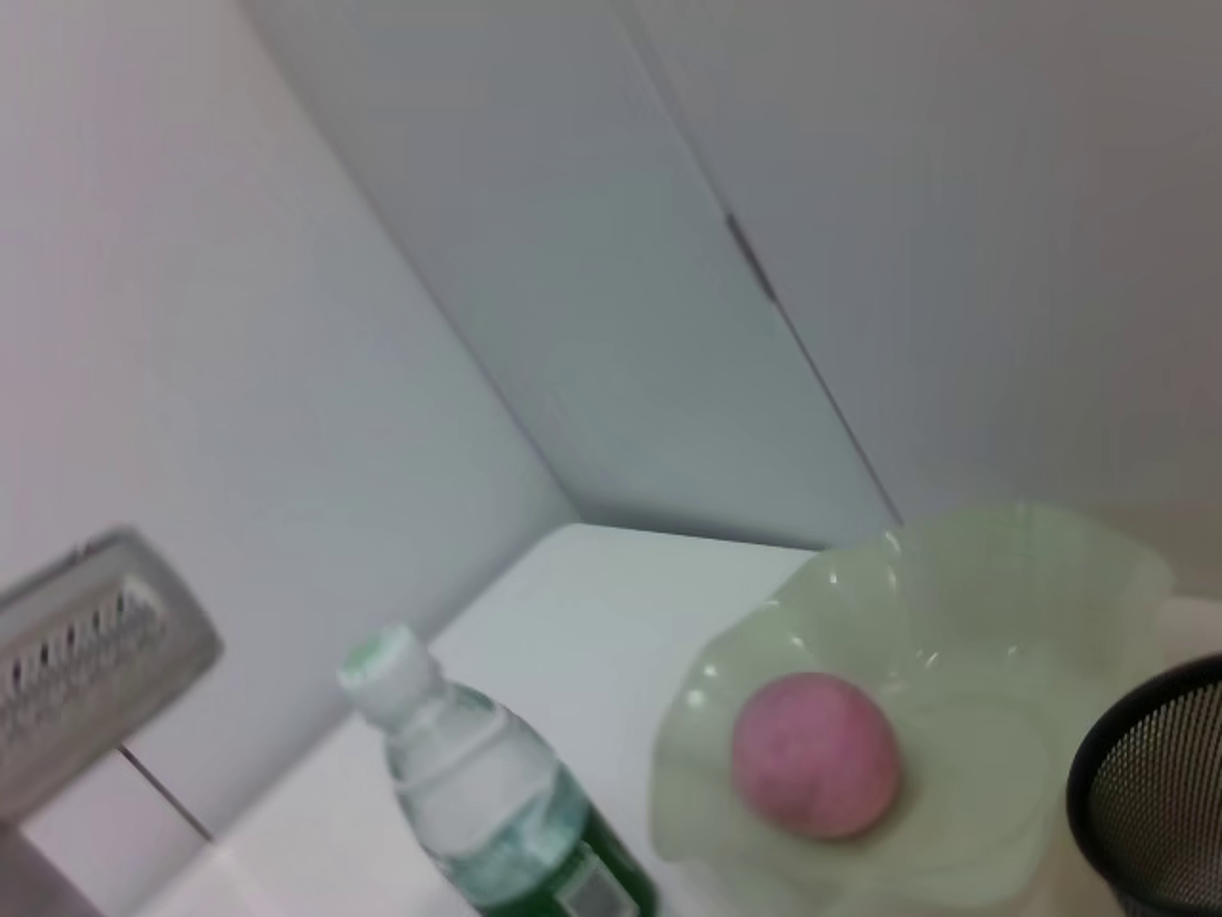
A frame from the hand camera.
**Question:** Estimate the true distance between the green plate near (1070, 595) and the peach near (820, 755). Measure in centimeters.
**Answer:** roughly 12.1 cm

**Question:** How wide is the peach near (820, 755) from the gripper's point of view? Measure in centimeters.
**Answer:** roughly 6.7 cm

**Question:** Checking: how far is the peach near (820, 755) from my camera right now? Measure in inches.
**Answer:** roughly 17.4 in

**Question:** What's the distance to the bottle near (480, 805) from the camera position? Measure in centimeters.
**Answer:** roughly 41.4 cm

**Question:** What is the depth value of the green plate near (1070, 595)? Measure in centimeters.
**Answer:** roughly 46.5 cm

